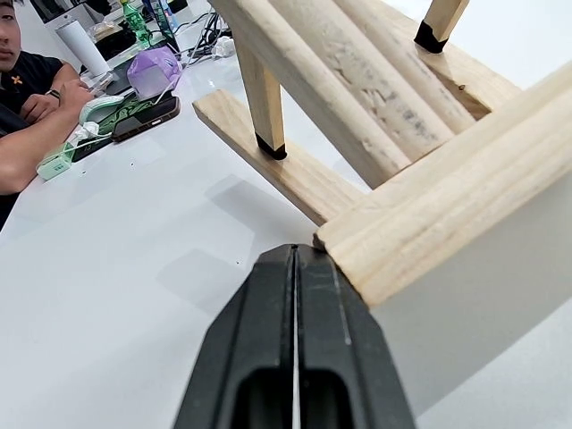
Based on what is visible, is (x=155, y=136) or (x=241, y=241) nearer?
(x=241, y=241)

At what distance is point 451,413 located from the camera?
0.14 m

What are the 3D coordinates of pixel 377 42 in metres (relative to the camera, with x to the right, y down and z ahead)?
(0.037, -0.083, 0.118)

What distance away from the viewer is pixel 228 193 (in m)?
0.32

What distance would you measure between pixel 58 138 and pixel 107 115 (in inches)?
4.72

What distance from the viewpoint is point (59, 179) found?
52.3cm

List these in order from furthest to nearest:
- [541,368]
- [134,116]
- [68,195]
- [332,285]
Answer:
[134,116]
[68,195]
[541,368]
[332,285]

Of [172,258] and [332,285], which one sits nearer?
[332,285]

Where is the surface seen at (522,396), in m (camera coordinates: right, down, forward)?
(0.115, 0.081, 0.134)

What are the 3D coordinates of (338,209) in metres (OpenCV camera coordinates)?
(0.029, -0.015, 0.168)

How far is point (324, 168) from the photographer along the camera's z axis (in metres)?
0.19

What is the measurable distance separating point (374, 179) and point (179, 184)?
325mm

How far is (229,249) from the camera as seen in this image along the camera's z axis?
266mm

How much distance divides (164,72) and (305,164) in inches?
23.84

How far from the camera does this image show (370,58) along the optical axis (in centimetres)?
11.4

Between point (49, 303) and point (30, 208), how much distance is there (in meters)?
0.29

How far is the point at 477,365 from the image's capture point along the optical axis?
0.488ft

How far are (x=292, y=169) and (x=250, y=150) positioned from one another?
3.9cm

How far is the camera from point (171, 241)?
300 mm

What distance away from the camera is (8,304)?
322 millimetres

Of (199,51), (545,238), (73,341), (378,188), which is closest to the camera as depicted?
(378,188)

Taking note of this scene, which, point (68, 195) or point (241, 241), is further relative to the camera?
point (68, 195)

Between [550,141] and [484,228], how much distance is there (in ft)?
0.14
